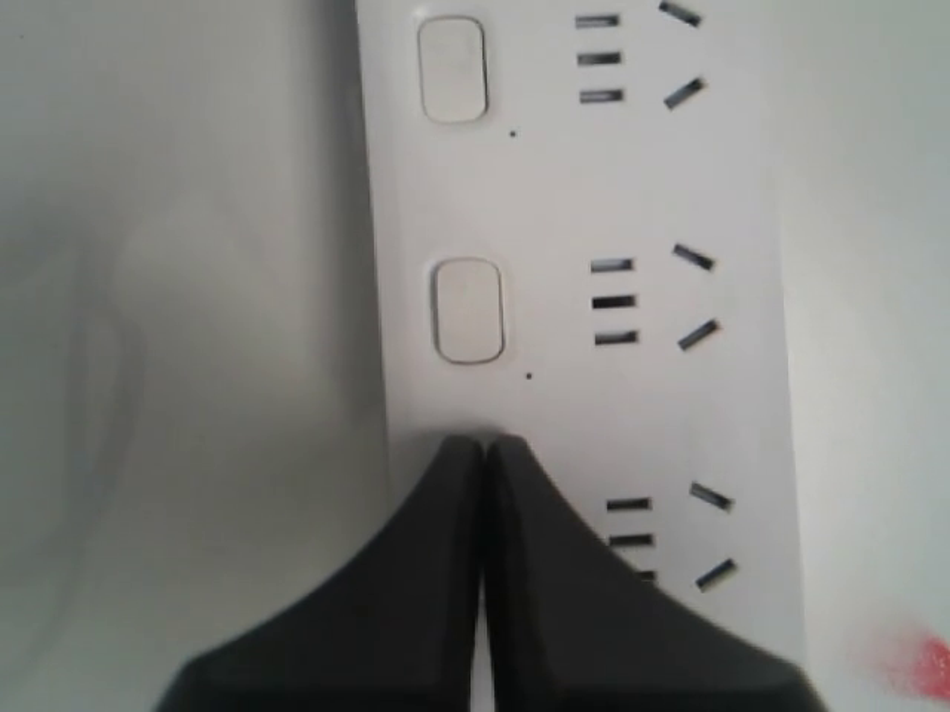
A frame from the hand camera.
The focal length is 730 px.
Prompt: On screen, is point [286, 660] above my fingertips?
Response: No.

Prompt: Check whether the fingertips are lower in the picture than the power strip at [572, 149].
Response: Yes.

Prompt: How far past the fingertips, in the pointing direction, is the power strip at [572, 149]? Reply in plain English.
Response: Along where the gripper points, the separation between its tips and the power strip at [572, 149] is 2.6 cm.

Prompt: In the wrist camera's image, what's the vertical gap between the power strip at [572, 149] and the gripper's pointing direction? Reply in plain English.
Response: On the wrist cam picture, the power strip at [572, 149] is away from where the fingers aim, vertically, by 5.8 cm up.

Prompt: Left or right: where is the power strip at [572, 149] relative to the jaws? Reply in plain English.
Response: Relative to the end effector, the power strip at [572, 149] falls on the right.

